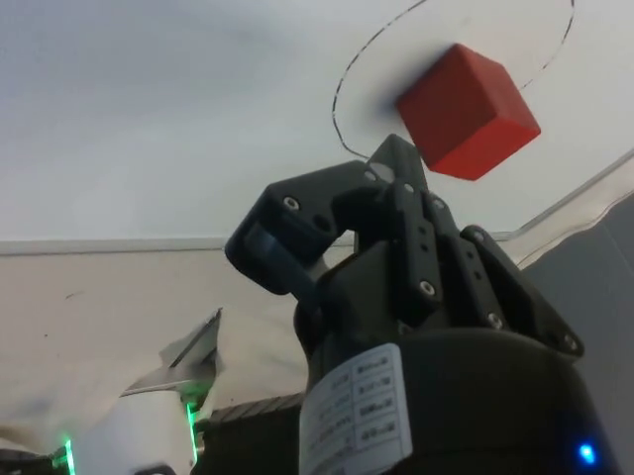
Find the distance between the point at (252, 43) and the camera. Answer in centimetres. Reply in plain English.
It's roughly 27.9 centimeters from the lens.
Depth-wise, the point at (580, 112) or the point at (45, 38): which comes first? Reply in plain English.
The closer one is the point at (45, 38).
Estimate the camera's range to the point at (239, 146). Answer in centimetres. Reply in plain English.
The depth is 35.1 centimeters.
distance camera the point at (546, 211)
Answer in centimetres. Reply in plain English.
Somewhere near 63.3 centimeters.
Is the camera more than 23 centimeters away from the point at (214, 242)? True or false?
True
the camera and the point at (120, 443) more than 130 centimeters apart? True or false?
False
